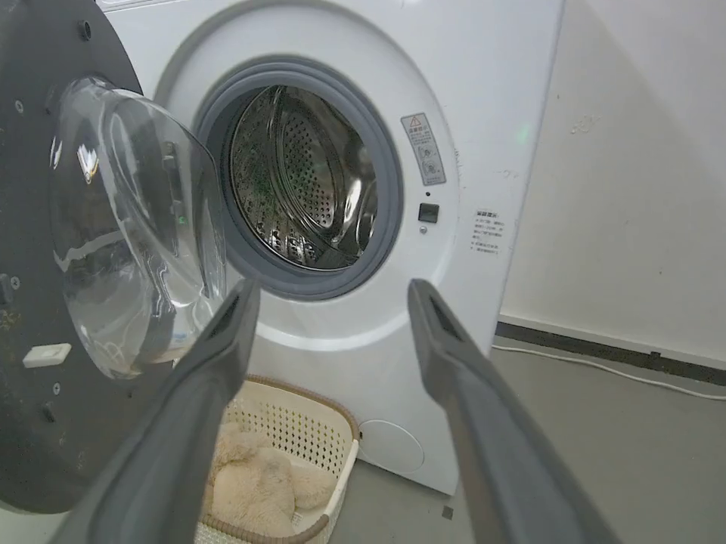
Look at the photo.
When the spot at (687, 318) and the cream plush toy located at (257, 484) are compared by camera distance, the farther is the spot at (687, 318).
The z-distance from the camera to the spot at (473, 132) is 15 inches.
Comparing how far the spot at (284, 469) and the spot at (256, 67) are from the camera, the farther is the spot at (284, 469).
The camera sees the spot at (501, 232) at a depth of 16 inches.
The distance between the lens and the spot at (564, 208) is 34 inches.
